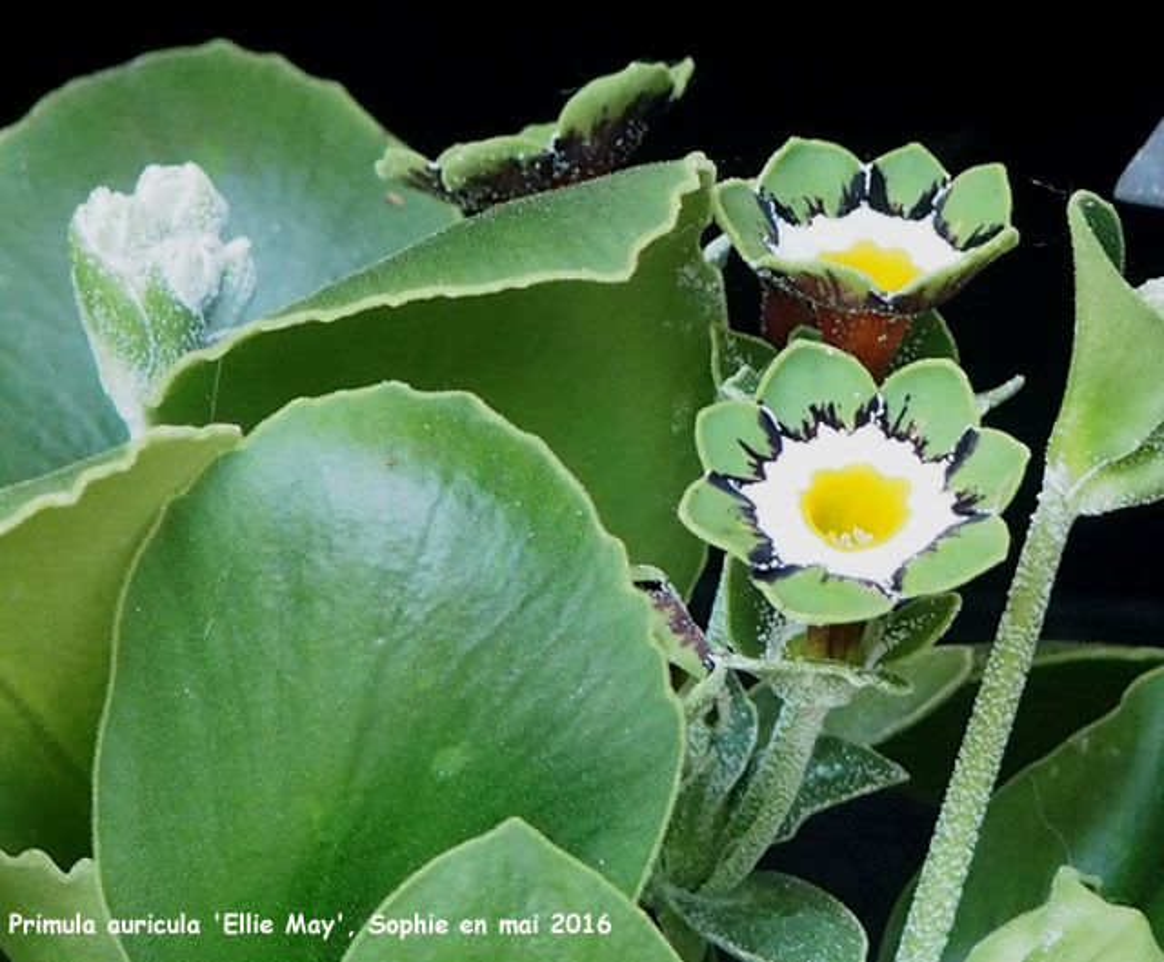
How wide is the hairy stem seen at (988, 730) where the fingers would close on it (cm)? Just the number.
0.3
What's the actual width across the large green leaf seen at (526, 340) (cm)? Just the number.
4.3
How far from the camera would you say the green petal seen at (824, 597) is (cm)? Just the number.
18.2
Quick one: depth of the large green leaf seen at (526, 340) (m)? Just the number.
0.215
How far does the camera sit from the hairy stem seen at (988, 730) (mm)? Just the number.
198
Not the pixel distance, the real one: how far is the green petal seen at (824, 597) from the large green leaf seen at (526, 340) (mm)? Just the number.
44
